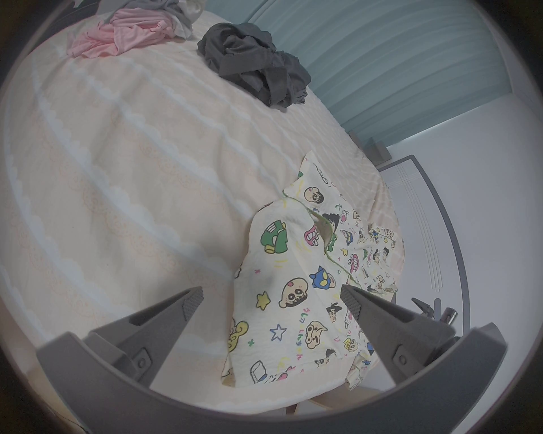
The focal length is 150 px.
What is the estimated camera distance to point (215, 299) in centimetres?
12.2

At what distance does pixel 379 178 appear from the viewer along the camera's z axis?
71.7cm

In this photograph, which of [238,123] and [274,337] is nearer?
[274,337]

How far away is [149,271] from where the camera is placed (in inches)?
3.71

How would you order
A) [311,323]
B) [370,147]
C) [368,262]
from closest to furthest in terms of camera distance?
[311,323]
[368,262]
[370,147]

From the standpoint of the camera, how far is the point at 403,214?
0.802m

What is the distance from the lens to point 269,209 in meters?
0.187

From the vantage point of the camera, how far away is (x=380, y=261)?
45.6cm

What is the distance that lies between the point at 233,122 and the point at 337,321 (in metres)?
0.404

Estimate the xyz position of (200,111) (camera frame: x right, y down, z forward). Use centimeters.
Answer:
(-10.1, -15.4, 17.3)

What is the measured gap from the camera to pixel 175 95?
149 millimetres

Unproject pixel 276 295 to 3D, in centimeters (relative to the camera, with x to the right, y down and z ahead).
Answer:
(0.7, 9.5, 16.3)

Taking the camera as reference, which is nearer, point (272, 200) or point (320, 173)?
point (272, 200)

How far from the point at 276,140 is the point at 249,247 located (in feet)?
0.715

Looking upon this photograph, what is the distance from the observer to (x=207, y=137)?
169mm

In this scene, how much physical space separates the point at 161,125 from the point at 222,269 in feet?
0.587

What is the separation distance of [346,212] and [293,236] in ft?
0.788

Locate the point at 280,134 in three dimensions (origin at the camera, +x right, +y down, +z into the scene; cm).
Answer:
(2.1, -17.7, 28.8)

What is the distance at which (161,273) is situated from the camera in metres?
0.100

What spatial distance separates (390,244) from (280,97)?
65.0cm

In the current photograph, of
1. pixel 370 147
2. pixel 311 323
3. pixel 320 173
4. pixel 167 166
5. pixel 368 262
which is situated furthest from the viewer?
pixel 370 147

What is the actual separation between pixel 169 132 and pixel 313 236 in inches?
9.75

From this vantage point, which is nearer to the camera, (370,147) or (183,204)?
(183,204)
